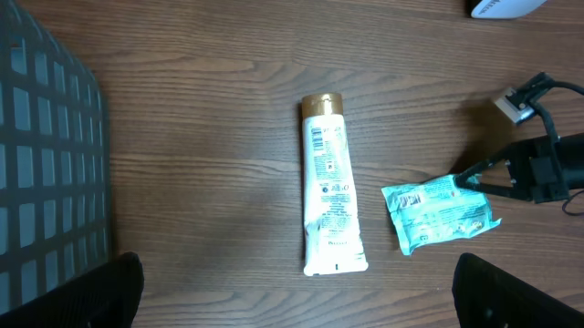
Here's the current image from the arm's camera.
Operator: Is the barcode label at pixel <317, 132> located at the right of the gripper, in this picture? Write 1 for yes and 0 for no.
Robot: 1
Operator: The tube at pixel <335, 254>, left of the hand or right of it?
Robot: Right.
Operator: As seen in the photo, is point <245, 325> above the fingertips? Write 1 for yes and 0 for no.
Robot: 0.
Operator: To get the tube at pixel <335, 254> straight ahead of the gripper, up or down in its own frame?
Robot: Down.
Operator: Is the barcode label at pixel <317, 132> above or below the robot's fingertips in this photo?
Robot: Above.
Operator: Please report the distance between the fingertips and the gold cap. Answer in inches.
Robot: 10.2 in.
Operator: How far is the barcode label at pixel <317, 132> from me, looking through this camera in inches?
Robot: 13.0 in.
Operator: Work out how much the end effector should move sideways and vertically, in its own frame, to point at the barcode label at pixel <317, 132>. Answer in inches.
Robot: 1.1 in right; 1.6 in down.
